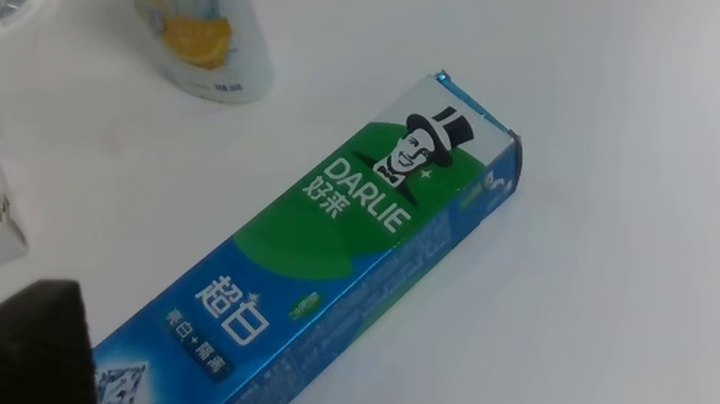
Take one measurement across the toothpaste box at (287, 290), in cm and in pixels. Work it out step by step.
Real size ≈ 6.9 cm
Edges: (238, 230), (340, 354)
Size in the image = √((340 - 238)² + (354 - 230)²) = 161 px
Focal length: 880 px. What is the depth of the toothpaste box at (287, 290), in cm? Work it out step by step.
Depth = focal length · real size / size in the image = 880 · 6.9 / 161 = 37.7 cm
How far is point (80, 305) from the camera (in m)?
0.114
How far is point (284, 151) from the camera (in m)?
0.456
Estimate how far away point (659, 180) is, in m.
0.439
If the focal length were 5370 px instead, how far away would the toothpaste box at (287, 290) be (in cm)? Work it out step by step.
Depth = focal length · real size / size in the image = 5370 · 6.9 / 161 = 230.1 cm
